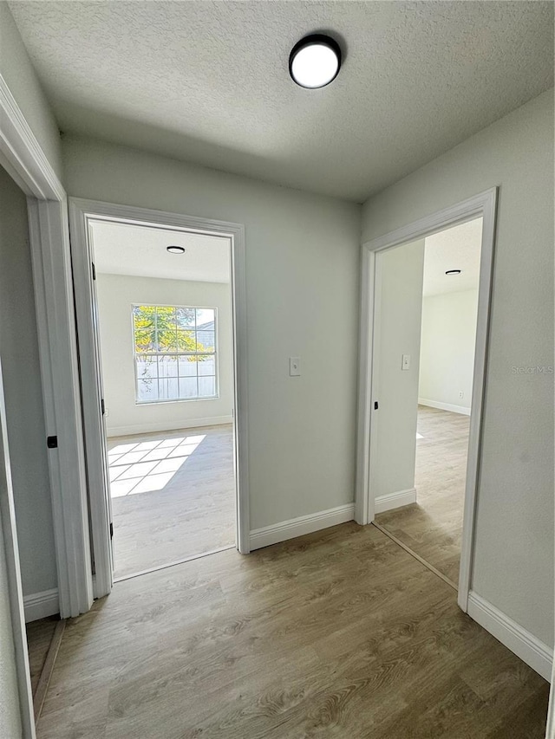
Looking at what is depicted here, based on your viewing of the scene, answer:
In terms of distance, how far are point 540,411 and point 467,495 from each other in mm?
601

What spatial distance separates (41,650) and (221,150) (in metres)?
2.71

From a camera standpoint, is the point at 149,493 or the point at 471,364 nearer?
the point at 149,493

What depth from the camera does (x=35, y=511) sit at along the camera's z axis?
5.07 ft

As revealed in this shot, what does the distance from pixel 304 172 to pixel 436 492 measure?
3011 millimetres

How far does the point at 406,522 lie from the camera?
2424mm

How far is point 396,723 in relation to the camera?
1147 mm

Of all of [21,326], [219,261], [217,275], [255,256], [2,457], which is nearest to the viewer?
[2,457]

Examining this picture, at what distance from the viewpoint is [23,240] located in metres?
1.42

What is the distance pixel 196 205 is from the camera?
178 cm

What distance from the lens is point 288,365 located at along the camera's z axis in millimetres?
2113

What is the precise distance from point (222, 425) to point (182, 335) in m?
1.77

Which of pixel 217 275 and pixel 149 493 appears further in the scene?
pixel 217 275

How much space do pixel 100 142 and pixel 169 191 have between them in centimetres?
38

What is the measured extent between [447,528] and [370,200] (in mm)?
2612

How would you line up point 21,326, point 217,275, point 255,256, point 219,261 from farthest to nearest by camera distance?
point 217,275 → point 219,261 → point 255,256 → point 21,326

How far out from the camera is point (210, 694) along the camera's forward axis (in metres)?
1.24

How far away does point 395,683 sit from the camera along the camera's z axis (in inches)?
50.5

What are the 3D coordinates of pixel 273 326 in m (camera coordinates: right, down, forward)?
(-0.03, -0.30, 2.04)

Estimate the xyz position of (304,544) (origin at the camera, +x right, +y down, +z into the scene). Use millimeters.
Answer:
(202, 1293, 2170)

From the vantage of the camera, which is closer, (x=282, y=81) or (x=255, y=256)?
(x=282, y=81)

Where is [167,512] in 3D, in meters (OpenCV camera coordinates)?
(-0.96, 1.26, 2.58)

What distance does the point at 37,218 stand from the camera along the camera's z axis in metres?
1.38
